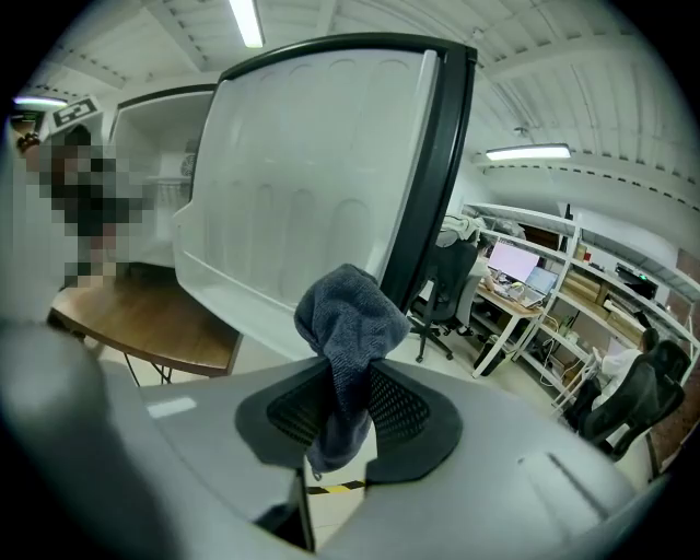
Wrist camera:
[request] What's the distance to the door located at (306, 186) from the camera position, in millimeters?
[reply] About 163 millimeters
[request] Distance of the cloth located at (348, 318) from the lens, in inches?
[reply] About 4.1 inches
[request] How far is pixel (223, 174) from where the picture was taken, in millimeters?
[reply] About 192 millimeters
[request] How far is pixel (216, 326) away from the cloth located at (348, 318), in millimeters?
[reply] About 304 millimeters
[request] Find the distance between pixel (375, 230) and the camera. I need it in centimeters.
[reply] About 15.5 centimeters
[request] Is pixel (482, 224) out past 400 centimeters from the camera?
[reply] No
